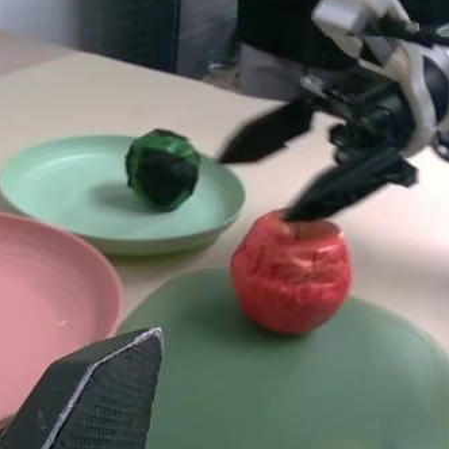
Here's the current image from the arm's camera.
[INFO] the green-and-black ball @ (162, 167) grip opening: 5.9 cm
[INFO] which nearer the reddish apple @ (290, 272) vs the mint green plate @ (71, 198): the reddish apple
